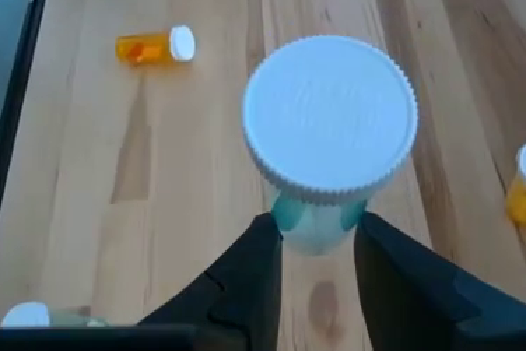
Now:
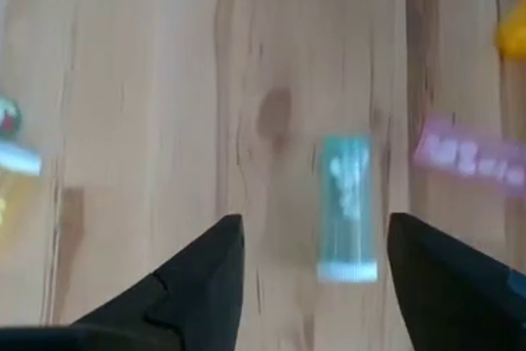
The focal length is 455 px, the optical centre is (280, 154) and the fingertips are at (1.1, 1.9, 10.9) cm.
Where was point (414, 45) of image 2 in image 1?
[435, 225]
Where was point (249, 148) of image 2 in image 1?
[305, 342]
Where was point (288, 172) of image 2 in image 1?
out of view
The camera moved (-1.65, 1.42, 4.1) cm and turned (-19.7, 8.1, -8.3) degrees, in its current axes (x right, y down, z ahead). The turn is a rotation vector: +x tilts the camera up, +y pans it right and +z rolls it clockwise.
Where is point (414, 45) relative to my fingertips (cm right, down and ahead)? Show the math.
Same point in image 1: (435, 225)
Lens distortion: small
Without the rotation = (435, 225) rotated by (19.7, -8.1, 8.3) degrees = (365, 84)
Parallax in x = 365 - 414 = -49 px
Pixels from centre = 365 - 280 = 85 px
Depth = (focal length * move right - pixels from centre * move ahead) / parallax = (455 * (-1.65) - 85 * 4.1) / (-49) = (-750.75 - 348.5) / (-49) = -1099.25 / (-49) = 22.4 cm
Right of the camera = (x - centre x) * depth / focal length = (414 - 280) * 22.4 / 455 = 6.6 cm
Down from the camera = (y - centre y) * depth / focal length = (45 - 154) * 22.4 / 455 = -5.4 cm
Offset = (right, down, depth) - fingertips = (6.6, -5.4, 22.4) - (1.1, 1.9, 10.9) = (5.5, -7.3, 11.5) cm
Between the fingers? no
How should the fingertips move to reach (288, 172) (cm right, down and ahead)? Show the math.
Same point in image 1: out of view, so can't triangulate
Depth by eye: about 22.4 cm
Right of the camera = (x - centre x) * depth / focal length = (288 - 280) * 22.4 / 455 = 0.4 cm
Down from the camera = (y - centre y) * depth / focal length = (172 - 154) * 22.4 / 455 = 0.9 cm
Offset = (right, down, depth) - fingertips = (0.4, 0.9, 22.4) - (1.1, 1.9, 10.9) = (-0.7, -1.0, 11.5) cm
Between the fingers? no
